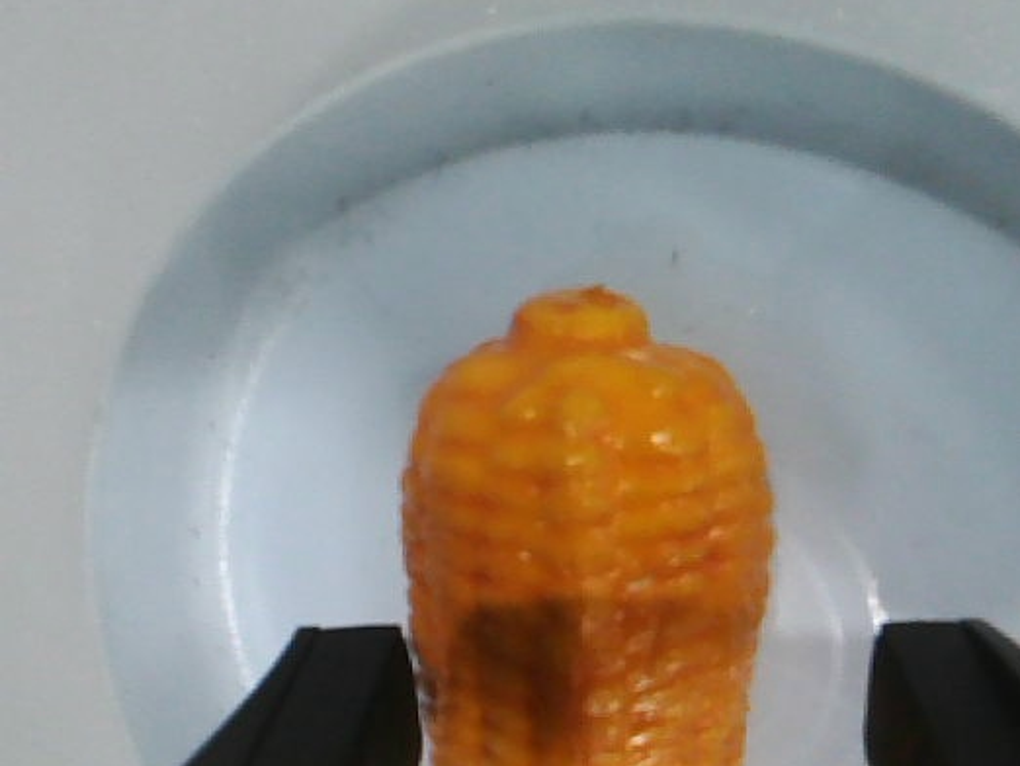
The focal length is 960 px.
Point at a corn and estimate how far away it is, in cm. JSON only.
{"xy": [589, 501], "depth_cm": 10.4}
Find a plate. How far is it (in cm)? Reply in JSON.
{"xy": [997, 387], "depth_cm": 12.8}
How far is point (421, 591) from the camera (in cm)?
11.6
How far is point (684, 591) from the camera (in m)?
0.111
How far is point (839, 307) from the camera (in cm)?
13.1
